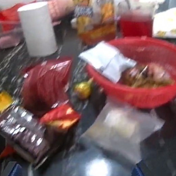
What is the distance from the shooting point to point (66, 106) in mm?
278

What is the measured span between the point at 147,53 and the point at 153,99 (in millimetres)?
147

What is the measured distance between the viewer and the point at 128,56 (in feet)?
1.341

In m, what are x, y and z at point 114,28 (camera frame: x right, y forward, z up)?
(0.066, 0.504, 0.150)

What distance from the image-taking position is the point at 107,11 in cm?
46.6

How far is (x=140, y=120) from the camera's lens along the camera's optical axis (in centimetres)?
25.1

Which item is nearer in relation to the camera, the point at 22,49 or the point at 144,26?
the point at 144,26

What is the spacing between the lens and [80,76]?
0.415 meters

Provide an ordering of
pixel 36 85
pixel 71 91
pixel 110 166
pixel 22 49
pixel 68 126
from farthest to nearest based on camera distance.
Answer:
pixel 22 49 > pixel 71 91 > pixel 36 85 > pixel 68 126 > pixel 110 166

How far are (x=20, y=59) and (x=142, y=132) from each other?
39.2 cm

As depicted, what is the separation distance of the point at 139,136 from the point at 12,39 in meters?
0.498

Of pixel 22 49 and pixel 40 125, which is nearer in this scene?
pixel 40 125

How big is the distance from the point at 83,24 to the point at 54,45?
0.301ft

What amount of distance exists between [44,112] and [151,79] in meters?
0.179

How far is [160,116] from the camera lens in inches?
11.82

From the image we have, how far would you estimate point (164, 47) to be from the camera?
37.6 cm

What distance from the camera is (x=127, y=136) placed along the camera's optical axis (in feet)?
0.786

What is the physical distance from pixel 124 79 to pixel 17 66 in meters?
0.279

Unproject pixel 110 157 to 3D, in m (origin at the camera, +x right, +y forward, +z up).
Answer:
(0.030, 0.252, -0.089)

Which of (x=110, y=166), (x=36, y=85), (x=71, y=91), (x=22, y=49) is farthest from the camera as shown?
(x=22, y=49)

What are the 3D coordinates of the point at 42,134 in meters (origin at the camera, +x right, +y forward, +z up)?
(-0.060, 0.260, -0.060)

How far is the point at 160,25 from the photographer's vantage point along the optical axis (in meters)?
0.510

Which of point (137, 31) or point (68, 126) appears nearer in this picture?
point (68, 126)
